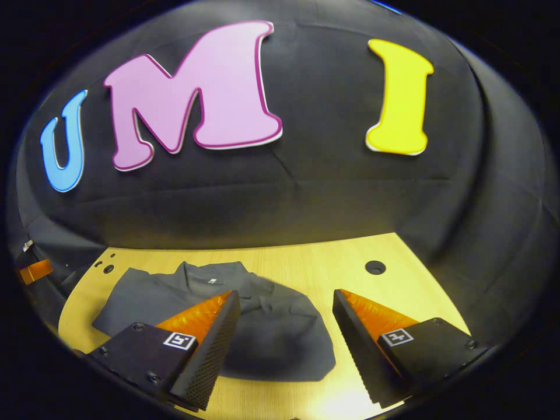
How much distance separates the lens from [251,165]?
0.323 meters

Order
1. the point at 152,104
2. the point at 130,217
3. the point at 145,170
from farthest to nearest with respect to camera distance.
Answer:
the point at 130,217 > the point at 145,170 > the point at 152,104

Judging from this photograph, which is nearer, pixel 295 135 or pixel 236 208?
pixel 295 135

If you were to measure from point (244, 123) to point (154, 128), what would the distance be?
6.54 inches

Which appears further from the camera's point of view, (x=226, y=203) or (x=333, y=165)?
(x=226, y=203)

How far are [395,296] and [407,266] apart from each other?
0.363 ft

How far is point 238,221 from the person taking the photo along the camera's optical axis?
1.404 ft

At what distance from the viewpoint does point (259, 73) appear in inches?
8.22

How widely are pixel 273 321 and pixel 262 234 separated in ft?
0.802

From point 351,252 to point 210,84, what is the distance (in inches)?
20.29

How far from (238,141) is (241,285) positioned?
12.97 inches

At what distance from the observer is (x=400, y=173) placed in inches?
13.88

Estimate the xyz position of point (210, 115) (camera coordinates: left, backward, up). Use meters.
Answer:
(0.110, -0.246, 0.171)

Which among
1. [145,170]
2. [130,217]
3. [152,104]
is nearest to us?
[152,104]

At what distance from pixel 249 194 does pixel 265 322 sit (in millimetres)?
283

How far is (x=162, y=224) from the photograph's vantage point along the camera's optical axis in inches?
16.58

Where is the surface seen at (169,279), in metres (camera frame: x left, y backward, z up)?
(0.288, -0.393, -0.203)

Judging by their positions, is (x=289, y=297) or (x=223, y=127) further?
(x=289, y=297)

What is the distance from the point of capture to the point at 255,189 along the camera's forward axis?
36.2cm

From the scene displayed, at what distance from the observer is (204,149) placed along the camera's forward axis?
289 mm

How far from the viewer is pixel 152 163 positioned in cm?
29.3

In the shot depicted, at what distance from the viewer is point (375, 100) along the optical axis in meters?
0.241

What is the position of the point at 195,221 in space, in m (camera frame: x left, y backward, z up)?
(0.204, -0.419, -0.030)
